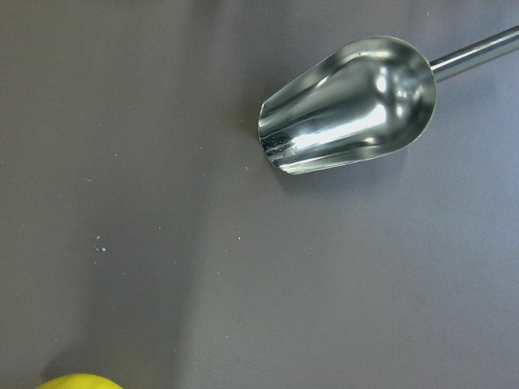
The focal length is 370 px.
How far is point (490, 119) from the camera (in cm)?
34.9
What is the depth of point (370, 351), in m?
0.334
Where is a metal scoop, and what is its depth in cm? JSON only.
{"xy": [359, 105], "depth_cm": 31.4}
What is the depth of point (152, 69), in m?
0.334
